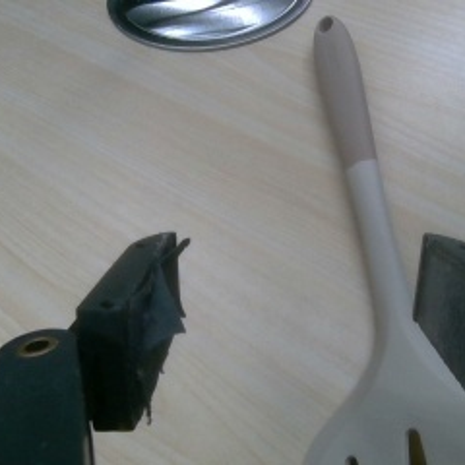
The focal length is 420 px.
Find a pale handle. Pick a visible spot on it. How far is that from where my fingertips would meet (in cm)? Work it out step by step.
Where the fingertips would meet: pixel (292, 256), depth: about 11.2 cm
Pale handle: pixel (336, 53), depth: about 24.8 cm
Ahead = object depth - fingertip depth = 24.8 - 11.2 = 13.6 cm
Right of the fingertips: about 3.7 cm
Down from the fingertips: about -11.2 cm
Total distance = sqrt(ahead^2 + right^2 + down^2) = sqrt(13.6^2 + 3.7^2 + (-11.2)^2) = 18.0 cm
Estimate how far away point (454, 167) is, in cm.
20.4
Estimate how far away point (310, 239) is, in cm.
18.9
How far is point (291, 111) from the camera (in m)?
0.232
